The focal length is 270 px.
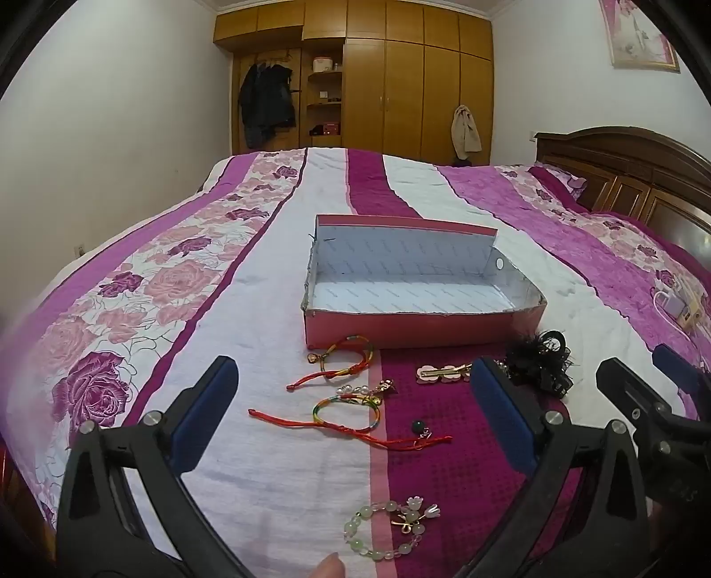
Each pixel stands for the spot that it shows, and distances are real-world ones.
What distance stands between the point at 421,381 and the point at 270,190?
860mm

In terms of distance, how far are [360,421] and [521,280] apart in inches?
11.02

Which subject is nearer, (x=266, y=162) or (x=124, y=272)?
(x=124, y=272)

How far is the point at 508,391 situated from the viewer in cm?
7.7

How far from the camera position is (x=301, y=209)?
2.266 ft

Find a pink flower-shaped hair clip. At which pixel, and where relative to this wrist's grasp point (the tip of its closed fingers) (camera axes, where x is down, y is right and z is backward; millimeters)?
(445,372), offset (44, 84, -93)

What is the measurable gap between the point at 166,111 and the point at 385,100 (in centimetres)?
198.3

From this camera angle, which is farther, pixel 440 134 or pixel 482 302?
pixel 440 134

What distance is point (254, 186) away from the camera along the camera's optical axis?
95.8 cm

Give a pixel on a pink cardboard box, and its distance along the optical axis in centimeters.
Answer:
[422,327], 24.2 centimeters

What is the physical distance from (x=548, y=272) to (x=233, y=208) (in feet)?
2.514

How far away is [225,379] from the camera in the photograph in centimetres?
9.2

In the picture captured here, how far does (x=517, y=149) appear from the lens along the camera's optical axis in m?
1.928

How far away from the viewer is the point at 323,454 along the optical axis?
161 mm

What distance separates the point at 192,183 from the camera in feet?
7.026

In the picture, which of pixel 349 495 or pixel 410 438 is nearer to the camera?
pixel 349 495

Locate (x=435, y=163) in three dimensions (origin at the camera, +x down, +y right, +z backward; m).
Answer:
(-1.214, 0.860, -2.494)

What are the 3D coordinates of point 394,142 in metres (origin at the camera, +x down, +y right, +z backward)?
(-1.380, 0.425, -2.401)

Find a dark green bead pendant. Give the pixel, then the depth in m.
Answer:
(418, 426), 0.178 m

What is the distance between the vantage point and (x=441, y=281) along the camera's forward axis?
385 mm
